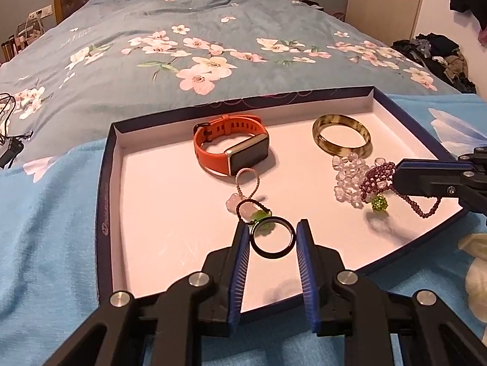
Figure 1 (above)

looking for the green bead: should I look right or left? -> Right.
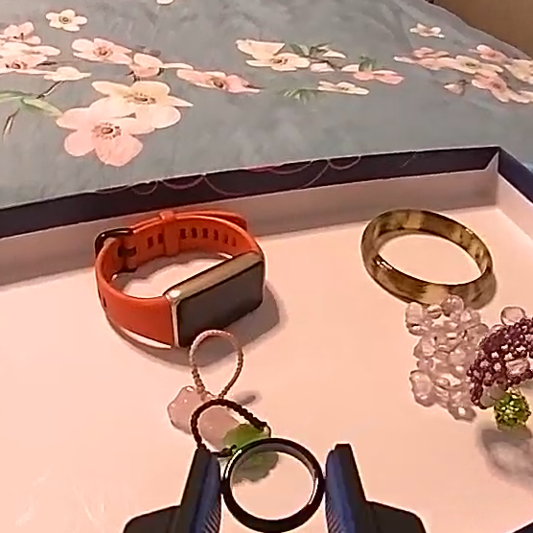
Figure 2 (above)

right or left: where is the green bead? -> Right.
